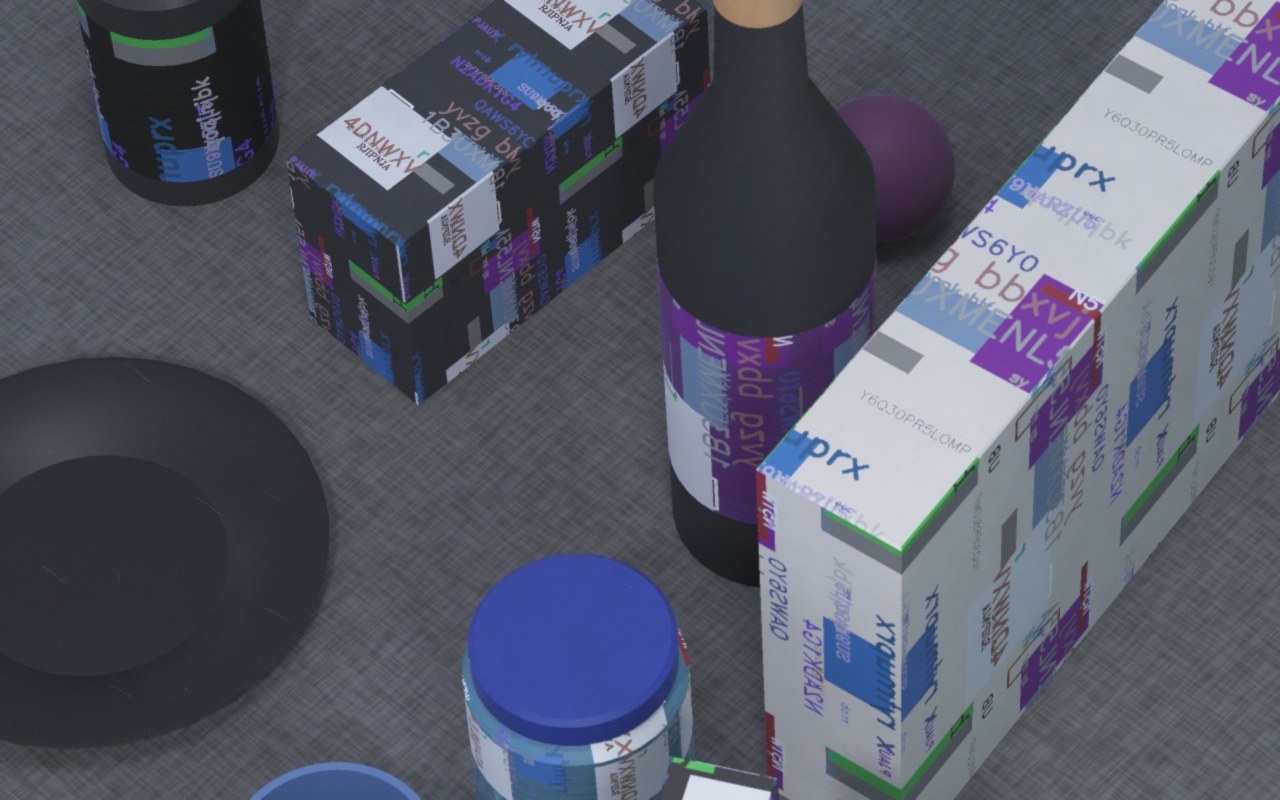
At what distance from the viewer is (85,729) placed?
1.769 m

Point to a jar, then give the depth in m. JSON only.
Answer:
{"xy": [576, 683], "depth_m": 1.619}

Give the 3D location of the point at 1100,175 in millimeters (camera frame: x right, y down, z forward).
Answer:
(156, -76, 1673)

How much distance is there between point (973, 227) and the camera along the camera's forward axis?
1.662 m

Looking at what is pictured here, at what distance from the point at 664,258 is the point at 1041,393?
14.8 centimetres

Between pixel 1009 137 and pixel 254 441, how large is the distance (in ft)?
1.065

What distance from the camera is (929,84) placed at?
1.953m

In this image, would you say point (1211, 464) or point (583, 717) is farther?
point (1211, 464)

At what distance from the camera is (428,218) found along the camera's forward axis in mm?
1797

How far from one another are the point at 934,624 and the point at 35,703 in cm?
34.5

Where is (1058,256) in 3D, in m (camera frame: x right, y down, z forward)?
(0.140, -0.048, 1.653)

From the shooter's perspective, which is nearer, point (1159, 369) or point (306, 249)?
point (1159, 369)

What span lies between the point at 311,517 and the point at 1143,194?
1.141ft

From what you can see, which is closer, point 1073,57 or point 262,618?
point 262,618

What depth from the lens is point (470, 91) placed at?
6.013ft

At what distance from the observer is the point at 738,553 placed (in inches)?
70.75

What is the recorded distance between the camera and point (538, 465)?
184.9cm

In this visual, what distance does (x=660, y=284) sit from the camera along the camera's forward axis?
1.715m
